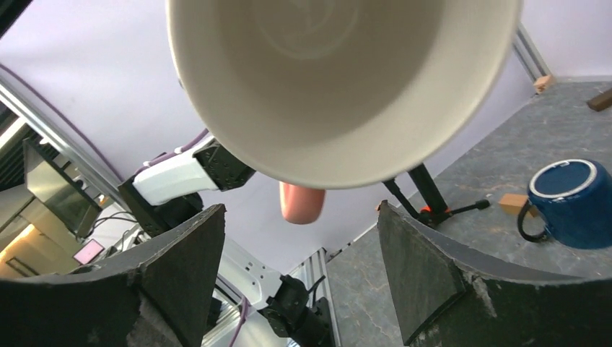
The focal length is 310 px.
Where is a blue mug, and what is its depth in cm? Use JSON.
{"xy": [569, 203], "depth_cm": 36.8}
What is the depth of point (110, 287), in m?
0.06
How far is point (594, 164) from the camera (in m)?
0.38
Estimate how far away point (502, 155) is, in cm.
65.2
